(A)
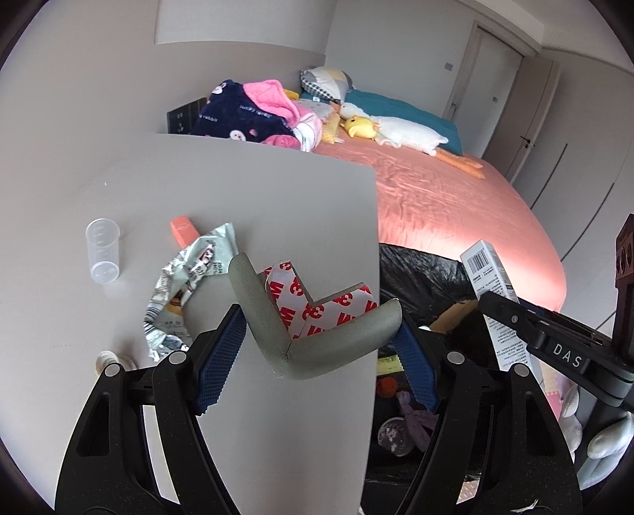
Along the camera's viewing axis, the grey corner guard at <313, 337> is 8.4 centimetres out.
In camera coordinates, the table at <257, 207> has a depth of 29.3 centimetres.
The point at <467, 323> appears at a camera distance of 49.0 centimetres.
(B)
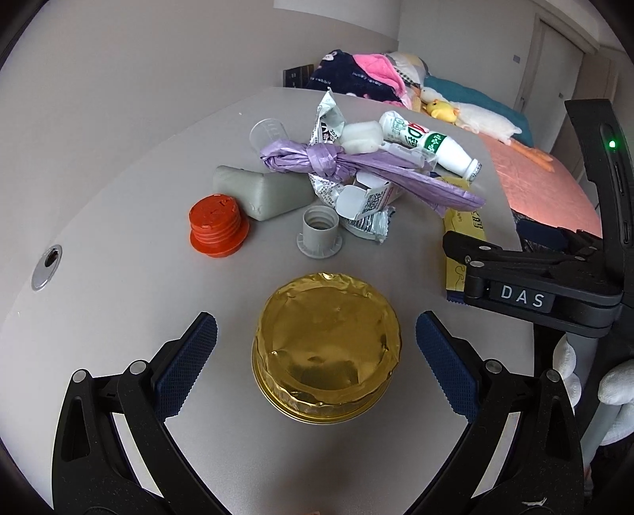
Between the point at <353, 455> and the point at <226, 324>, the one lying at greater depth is the point at <226, 324>.
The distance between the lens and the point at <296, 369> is 9.1 centimetres.
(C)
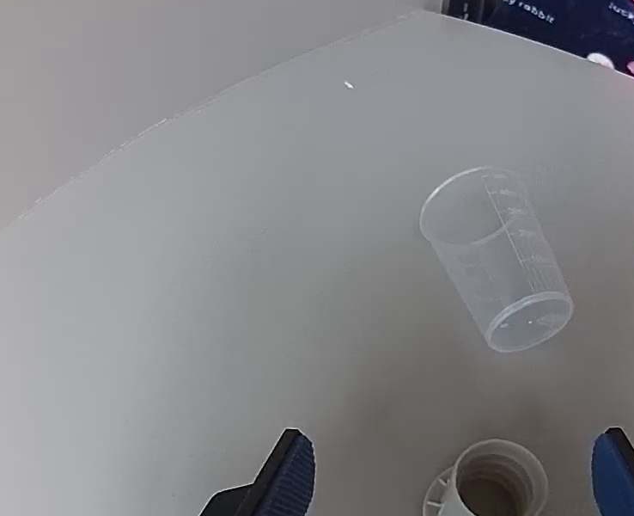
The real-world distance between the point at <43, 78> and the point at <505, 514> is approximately 26.3 centimetres.
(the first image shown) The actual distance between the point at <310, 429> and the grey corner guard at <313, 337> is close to 10.8 centimetres.
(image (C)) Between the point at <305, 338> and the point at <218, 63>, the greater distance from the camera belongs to the point at <218, 63>.
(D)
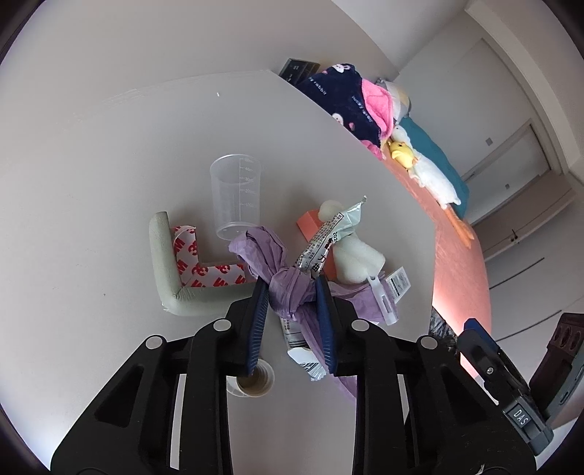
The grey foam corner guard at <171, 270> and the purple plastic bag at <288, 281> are 6.2 centimetres apart.
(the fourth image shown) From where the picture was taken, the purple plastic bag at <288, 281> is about 10.9 centimetres away.
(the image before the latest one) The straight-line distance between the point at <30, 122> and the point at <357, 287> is 17.9 centimetres.
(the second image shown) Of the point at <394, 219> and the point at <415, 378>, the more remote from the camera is the point at <394, 219>.
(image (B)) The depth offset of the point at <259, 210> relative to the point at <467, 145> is -17.5 centimetres.
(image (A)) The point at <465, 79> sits 264.1 centimetres from the camera.
